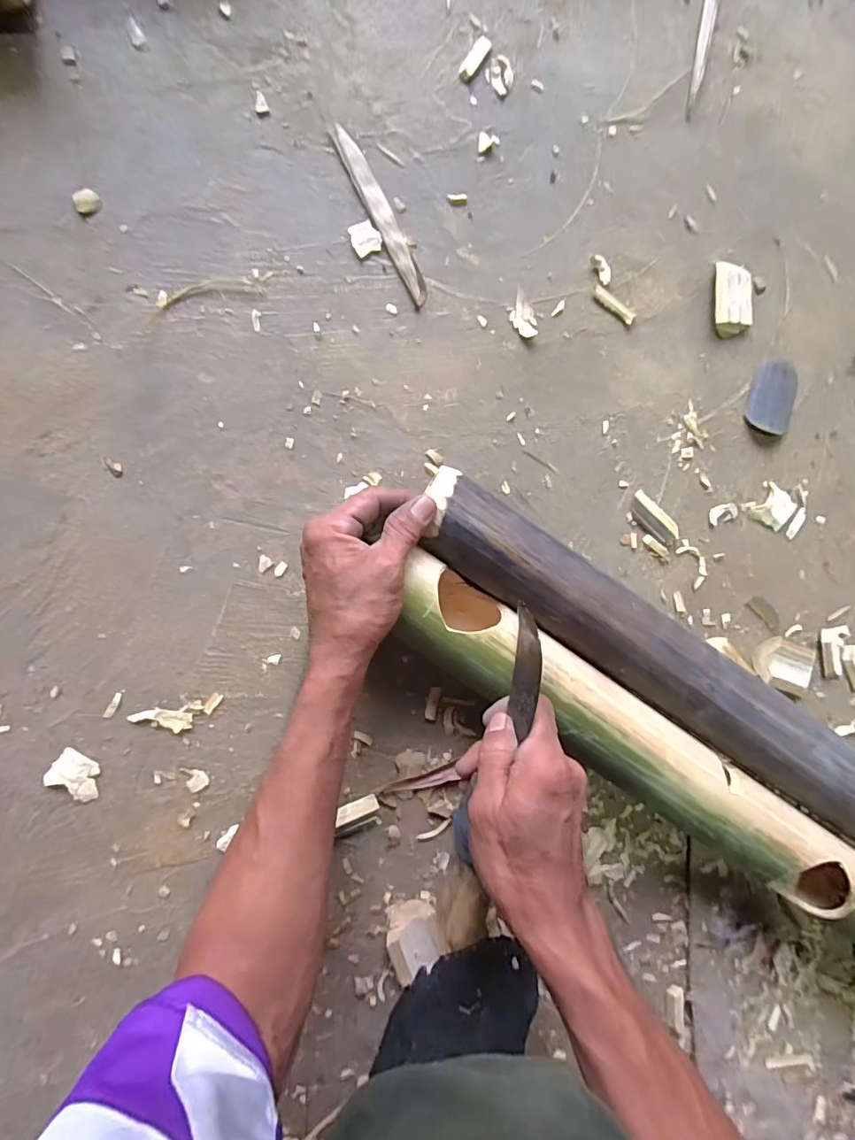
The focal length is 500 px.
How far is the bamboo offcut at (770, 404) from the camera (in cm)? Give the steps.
Edges: (781, 360), (762, 435)
True size: about 7.4 cm
Size in the image = sqrt((781 - 762)^2 + (435 - 360)^2) = 77 px
Distance from the camera = focal length * true size / size in the image = 500 * 7.4 / 77 = 48.1 cm
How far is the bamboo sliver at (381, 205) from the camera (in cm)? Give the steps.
Edges: (335, 123), (425, 302)
True size: about 16.8 cm
Size in the image = sqrt((425 - 335)^2 + (302 - 123)^2) = 200 px
Distance from the camera = focal length * true size / size in the image = 500 * 16.8 / 200 = 42.0 cm
